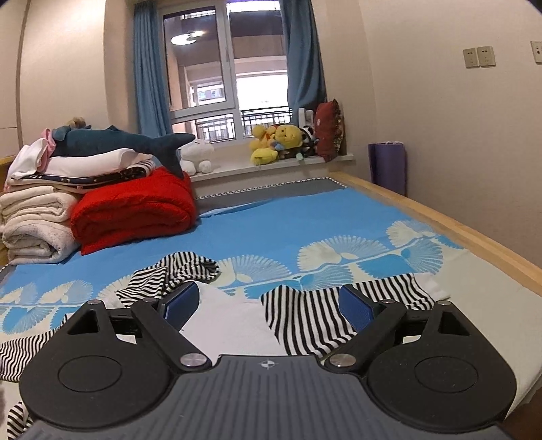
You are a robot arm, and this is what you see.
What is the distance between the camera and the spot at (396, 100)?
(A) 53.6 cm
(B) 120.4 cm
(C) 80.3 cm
(B) 120.4 cm
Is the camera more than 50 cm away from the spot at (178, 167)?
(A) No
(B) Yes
(B) Yes
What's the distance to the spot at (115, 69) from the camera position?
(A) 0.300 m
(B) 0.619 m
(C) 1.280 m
(C) 1.280 m
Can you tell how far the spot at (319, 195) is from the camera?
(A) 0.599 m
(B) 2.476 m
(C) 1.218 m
(C) 1.218 m
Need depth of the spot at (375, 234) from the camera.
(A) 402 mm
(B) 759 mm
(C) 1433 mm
(B) 759 mm
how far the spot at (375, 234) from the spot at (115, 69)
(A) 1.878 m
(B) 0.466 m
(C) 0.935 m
(A) 1.878 m
